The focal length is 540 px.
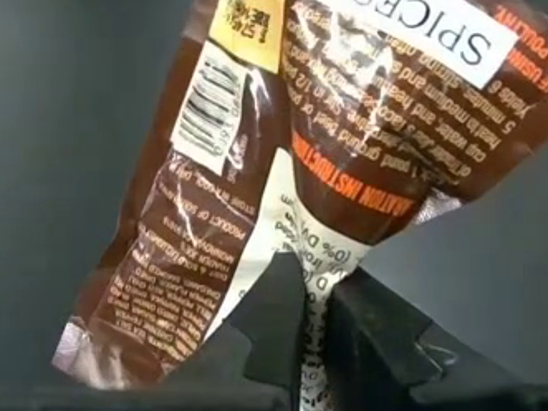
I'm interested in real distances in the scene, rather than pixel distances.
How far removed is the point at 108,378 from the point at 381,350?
81 millimetres

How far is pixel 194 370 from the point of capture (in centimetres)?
6.2

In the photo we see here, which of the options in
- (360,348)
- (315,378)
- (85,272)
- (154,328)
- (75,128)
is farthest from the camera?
(75,128)

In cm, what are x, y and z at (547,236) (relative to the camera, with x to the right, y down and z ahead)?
(12.5, 1.4, 24.7)

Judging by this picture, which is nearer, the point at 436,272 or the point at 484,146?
the point at 484,146

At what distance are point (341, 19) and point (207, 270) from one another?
0.180 ft

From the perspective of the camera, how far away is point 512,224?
0.249 m

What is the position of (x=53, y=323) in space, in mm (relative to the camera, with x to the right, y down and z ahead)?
(-96, 51, 232)

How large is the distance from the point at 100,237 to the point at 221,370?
19.8 centimetres

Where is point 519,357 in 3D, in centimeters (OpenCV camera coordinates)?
(10.3, 6.4, 22.9)

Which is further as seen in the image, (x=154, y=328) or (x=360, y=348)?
(x=154, y=328)

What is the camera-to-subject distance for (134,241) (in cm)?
11.7

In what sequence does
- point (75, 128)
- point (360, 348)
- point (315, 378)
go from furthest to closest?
point (75, 128) > point (315, 378) > point (360, 348)

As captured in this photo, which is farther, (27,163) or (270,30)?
(27,163)

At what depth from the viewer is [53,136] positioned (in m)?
0.266

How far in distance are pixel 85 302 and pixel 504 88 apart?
0.330ft

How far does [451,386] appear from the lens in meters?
0.059

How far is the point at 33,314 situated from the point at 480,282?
197 millimetres

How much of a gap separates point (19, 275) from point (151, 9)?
159mm

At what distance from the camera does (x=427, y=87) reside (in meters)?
0.081

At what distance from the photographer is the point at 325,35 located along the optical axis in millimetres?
87

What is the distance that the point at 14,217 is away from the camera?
24.9cm

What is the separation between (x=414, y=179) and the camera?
8.8cm
